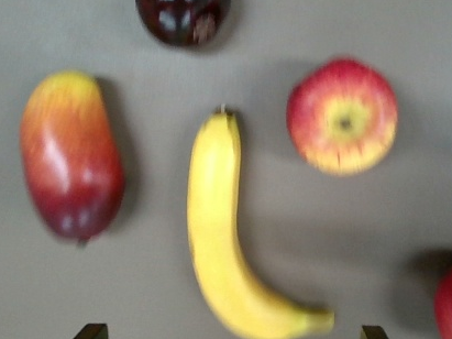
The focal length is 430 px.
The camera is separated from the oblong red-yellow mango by 283 mm.
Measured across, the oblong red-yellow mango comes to 63 mm.
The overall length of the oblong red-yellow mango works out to 112 mm.
